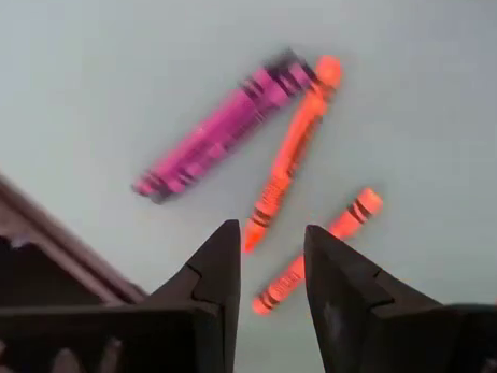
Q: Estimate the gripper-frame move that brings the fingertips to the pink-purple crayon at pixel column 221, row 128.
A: 1.8 centimeters to the left, 2.4 centimeters up and 5.2 centimeters forward
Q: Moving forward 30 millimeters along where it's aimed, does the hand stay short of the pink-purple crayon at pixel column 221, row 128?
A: yes
